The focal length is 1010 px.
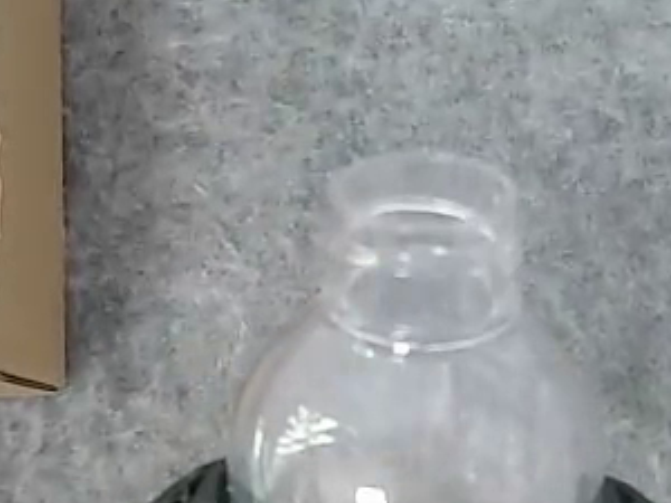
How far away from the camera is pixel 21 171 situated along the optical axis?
0.802 feet

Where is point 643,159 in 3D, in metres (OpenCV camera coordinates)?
(0.084, -0.025, 0.272)

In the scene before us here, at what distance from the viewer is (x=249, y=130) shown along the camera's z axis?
0.28 metres

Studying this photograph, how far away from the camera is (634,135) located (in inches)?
10.78

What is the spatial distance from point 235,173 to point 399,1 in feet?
0.22

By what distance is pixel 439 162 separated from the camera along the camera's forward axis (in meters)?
0.28

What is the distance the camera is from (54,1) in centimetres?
28.7

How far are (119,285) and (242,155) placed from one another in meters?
0.05

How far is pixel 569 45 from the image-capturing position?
284 millimetres

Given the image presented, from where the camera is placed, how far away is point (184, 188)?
11.05 inches

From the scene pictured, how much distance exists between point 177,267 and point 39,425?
0.05m

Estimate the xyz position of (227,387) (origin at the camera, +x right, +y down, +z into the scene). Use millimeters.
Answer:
(-28, 35, 263)

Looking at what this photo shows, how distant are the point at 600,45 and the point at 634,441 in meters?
0.11

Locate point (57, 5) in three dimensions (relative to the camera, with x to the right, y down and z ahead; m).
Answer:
(-0.075, -0.066, 0.290)

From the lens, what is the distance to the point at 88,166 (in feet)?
0.94

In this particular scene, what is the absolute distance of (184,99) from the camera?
28.9 centimetres

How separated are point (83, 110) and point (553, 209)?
132 mm

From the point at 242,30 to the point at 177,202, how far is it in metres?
0.05
